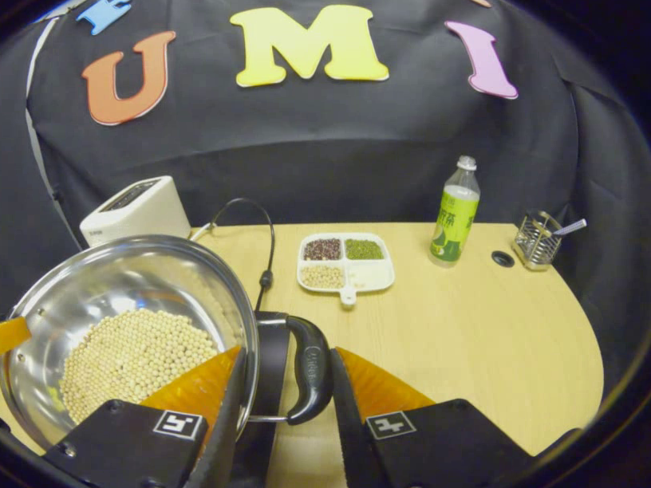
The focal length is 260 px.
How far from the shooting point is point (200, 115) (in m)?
0.50

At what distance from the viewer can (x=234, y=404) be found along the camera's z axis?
82mm

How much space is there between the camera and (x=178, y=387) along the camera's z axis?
0.273 ft

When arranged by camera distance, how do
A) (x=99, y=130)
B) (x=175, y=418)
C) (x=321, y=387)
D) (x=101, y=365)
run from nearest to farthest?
(x=175, y=418)
(x=321, y=387)
(x=101, y=365)
(x=99, y=130)

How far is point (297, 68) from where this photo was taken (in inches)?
18.90

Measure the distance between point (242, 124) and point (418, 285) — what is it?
1.818ft

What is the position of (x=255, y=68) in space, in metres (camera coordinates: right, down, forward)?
(-0.142, -0.483, 0.466)

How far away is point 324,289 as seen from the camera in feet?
1.27

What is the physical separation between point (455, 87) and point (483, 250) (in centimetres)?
47.1

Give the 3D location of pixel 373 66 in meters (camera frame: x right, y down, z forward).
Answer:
(0.143, -0.489, 0.479)

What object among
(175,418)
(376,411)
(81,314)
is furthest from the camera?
(81,314)

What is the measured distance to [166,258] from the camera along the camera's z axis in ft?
0.71

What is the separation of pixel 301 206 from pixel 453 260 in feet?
1.35

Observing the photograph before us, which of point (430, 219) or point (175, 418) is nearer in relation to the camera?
point (175, 418)

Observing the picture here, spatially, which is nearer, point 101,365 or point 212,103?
point 101,365

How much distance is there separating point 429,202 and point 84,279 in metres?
0.77

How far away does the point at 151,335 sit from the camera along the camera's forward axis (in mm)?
195

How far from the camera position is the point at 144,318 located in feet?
0.69

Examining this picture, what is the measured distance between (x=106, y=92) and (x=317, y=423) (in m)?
0.88

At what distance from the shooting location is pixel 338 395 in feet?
0.32

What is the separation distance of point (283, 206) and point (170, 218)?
0.31 m

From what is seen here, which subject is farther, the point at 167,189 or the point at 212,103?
the point at 212,103

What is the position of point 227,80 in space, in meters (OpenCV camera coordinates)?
(-0.211, -0.455, 0.468)
